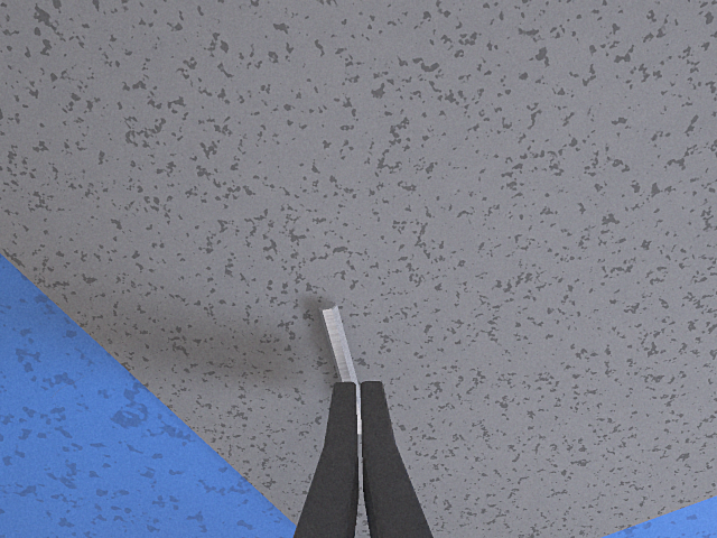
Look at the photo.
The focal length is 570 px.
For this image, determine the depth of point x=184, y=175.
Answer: 15.1 cm
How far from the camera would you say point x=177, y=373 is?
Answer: 18.4 cm
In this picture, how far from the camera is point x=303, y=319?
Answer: 17.3 cm
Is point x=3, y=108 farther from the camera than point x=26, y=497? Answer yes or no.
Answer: no
